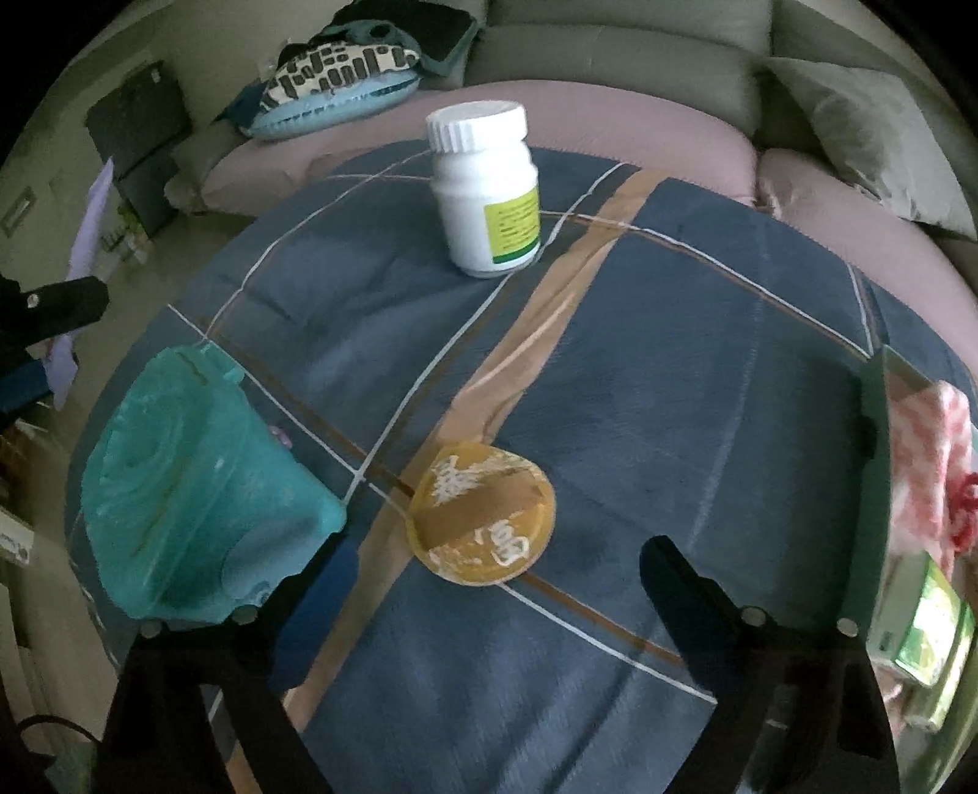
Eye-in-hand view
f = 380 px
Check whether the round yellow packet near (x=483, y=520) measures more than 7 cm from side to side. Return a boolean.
False

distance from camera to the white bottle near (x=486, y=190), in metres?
0.155 m.

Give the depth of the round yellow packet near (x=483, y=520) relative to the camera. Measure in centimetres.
11.8 cm.

